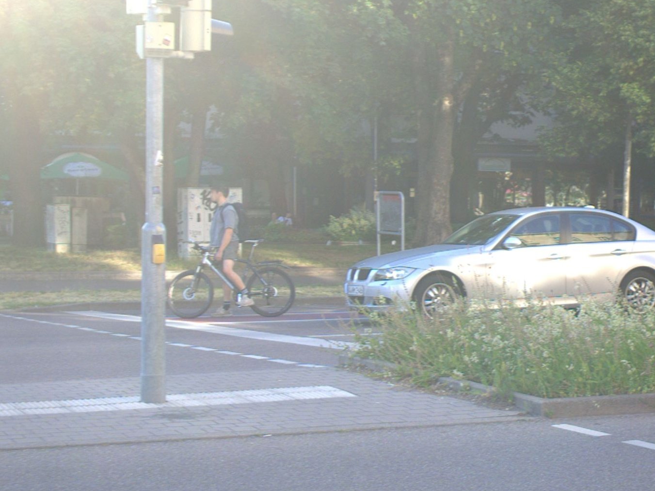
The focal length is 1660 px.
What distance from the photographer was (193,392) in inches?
462

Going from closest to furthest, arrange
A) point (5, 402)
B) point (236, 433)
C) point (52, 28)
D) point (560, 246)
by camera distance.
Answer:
point (236, 433)
point (5, 402)
point (560, 246)
point (52, 28)

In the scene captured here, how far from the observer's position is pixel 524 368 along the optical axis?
1138cm

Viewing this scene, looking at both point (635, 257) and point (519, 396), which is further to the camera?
point (635, 257)

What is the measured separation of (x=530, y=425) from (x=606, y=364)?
4.31 ft

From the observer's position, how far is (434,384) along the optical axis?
11.7 m

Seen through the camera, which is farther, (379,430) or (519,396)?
(519,396)

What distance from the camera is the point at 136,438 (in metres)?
9.68

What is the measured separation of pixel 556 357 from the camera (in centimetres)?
1101

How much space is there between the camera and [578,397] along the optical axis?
1080cm

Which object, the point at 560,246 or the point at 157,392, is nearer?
the point at 157,392

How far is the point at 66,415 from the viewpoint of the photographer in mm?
10538

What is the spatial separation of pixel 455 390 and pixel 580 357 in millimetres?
941

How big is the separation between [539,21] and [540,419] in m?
21.3

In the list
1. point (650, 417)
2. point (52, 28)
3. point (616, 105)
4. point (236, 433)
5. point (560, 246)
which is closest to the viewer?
point (236, 433)

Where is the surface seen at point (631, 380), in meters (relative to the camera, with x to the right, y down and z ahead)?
(2.00, 0.89, 10.89)

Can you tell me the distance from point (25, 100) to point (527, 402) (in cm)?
2386

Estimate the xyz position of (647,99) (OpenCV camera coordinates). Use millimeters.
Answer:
(5613, -2542, 28942)

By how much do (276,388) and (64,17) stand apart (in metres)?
17.5

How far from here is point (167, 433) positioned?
999cm

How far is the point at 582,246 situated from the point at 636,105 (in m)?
11.1

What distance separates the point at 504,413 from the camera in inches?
422

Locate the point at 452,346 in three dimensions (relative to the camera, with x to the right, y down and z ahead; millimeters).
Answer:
(945, 761, 12534)
